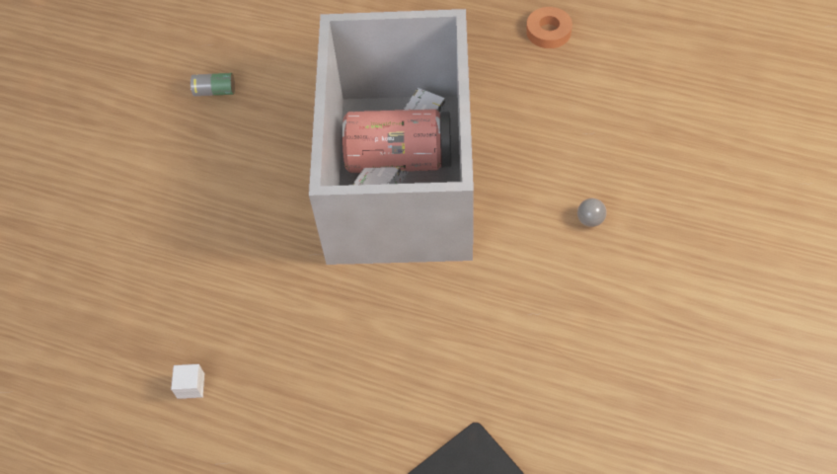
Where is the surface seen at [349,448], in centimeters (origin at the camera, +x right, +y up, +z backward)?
(-8.4, -25.9, -118.8)

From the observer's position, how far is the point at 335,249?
1.291 metres

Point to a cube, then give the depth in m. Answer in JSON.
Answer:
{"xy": [188, 381], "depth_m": 1.210}

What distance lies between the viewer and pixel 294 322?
1.282m

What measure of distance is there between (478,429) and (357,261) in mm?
288

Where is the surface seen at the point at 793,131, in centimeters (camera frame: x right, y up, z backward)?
(54.3, 15.2, -140.7)

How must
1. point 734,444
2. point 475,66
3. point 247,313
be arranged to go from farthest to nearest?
point 475,66 > point 247,313 > point 734,444

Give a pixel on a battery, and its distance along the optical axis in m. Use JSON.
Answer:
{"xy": [212, 84], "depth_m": 1.465}

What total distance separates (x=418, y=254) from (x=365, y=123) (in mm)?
196

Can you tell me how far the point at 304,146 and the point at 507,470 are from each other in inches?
22.34

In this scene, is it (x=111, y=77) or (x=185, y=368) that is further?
(x=111, y=77)

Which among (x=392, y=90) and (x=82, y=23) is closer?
(x=392, y=90)

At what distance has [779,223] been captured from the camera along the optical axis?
1328 millimetres

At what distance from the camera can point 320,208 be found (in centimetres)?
120.6

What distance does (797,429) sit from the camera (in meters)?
1.176

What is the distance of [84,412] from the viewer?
1229 mm

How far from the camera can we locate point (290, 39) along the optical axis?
1.544 meters

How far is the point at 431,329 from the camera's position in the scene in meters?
1.268

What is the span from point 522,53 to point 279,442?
27.77 inches
